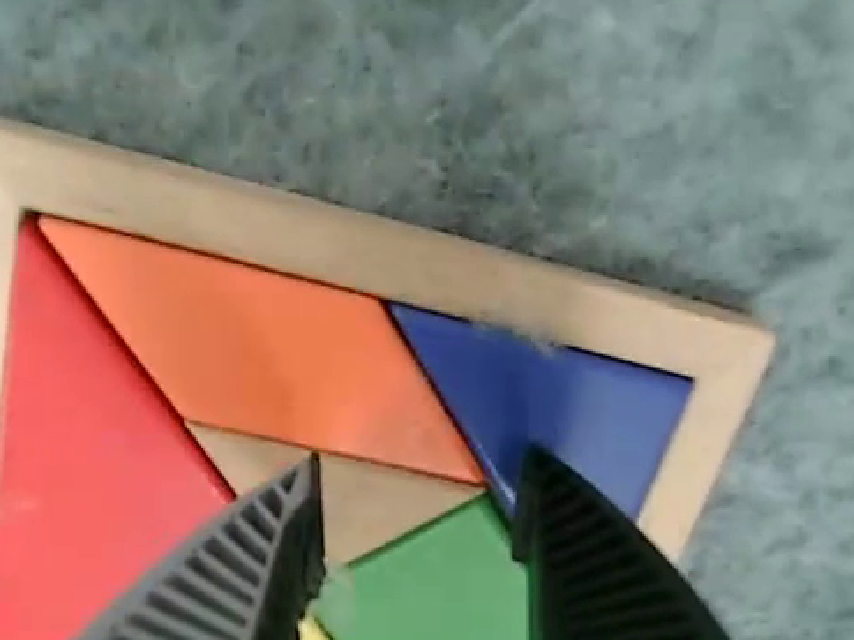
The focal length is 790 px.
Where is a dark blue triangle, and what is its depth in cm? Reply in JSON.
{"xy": [572, 404], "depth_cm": 12.4}
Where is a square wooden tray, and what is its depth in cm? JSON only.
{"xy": [323, 226], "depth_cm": 11.2}
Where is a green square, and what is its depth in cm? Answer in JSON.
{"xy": [431, 616], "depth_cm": 13.6}
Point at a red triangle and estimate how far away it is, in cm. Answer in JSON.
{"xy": [71, 483], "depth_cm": 12.5}
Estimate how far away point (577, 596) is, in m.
0.096
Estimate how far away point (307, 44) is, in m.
0.111
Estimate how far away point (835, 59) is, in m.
0.113
